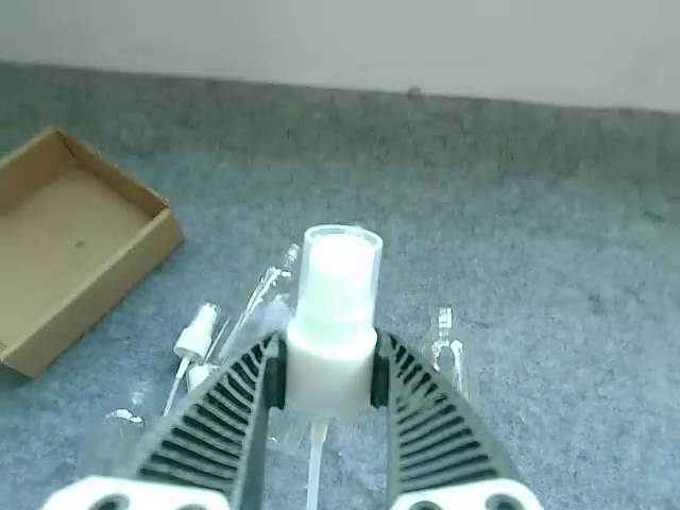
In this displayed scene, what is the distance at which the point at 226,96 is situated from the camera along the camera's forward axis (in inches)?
19.35

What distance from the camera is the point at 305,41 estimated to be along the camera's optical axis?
0.457 m

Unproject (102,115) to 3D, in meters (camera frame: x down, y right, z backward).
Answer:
(-0.140, -0.250, -0.482)

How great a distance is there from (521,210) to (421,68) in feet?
0.558

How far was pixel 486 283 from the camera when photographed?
1.258 feet

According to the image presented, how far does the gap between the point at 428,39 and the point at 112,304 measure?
0.352m

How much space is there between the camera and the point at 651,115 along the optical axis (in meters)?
0.467

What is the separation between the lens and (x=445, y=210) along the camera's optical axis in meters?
0.419

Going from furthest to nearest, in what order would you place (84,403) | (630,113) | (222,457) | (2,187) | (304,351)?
(630,113) → (2,187) → (84,403) → (304,351) → (222,457)

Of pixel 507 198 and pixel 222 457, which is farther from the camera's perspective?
pixel 507 198

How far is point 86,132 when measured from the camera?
0.470m

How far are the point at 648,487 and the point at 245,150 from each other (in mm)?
412

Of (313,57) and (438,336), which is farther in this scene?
(313,57)

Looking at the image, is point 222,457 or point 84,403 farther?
point 84,403

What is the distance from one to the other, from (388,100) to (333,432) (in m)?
0.323

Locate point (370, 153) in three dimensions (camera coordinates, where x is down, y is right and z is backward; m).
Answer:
(-0.096, 0.017, -0.452)

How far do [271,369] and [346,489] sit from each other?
0.758 ft

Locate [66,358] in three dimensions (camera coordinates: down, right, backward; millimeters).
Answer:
(76, -212, -356)

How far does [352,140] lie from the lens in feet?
1.509

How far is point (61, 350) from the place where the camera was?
1.143 feet

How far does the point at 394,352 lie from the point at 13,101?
0.553 meters

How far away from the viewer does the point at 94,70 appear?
515 mm

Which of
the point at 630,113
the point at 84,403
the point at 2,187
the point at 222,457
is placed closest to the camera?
the point at 222,457
